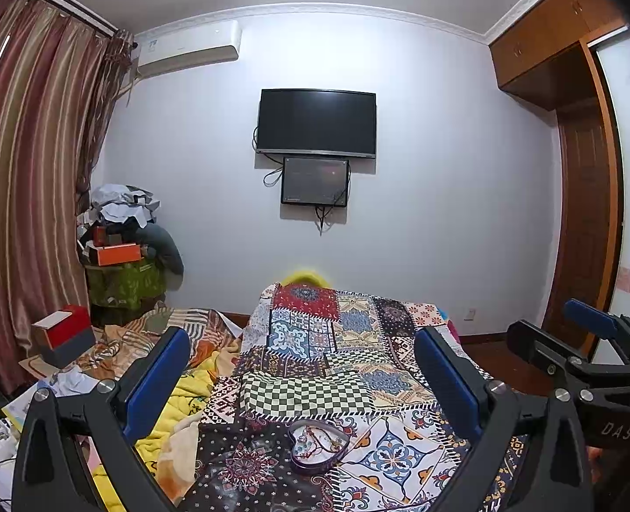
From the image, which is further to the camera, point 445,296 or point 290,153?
point 445,296

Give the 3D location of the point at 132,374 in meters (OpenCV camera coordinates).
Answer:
(-0.065, 0.043, 0.073)

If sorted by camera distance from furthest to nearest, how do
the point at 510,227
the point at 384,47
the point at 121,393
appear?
1. the point at 510,227
2. the point at 384,47
3. the point at 121,393

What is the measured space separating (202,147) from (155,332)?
1223mm

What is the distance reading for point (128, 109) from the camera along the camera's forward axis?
1524 mm

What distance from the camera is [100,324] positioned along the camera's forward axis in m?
1.355

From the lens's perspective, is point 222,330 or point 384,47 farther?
point 384,47

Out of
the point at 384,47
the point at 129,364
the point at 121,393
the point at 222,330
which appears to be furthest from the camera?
the point at 384,47

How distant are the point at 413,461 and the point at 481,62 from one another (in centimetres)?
246.6

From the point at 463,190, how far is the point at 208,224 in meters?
1.741

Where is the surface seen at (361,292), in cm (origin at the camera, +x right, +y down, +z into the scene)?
(30.6, 23.9, 176.3)

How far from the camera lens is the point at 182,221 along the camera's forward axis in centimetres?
167.6

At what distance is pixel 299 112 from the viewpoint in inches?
58.66

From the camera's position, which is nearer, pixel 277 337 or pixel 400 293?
pixel 277 337

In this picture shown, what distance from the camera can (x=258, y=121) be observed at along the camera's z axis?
1507 millimetres

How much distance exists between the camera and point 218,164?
161.0 cm

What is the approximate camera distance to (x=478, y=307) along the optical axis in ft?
5.807

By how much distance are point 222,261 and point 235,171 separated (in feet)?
1.990

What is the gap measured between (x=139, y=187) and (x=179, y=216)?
43.2 cm

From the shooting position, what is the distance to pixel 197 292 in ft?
5.829

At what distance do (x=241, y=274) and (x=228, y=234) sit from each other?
0.279 meters

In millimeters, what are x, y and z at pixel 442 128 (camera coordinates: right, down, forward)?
(874, -860, 1539)

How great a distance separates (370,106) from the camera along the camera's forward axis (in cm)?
147.1
